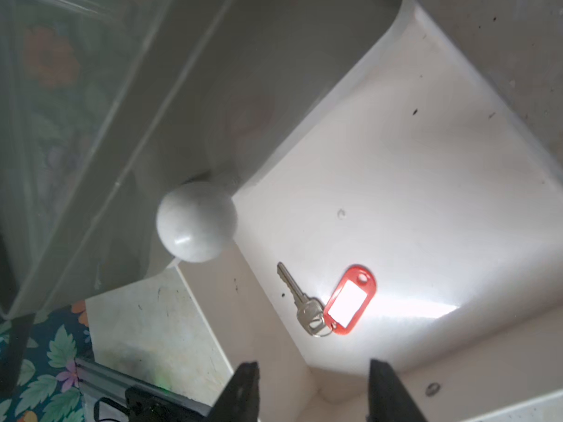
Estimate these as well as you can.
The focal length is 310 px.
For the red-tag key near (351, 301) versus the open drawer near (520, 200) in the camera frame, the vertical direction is down.
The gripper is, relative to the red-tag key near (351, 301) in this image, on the left.
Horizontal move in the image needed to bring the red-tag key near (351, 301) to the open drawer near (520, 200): right.
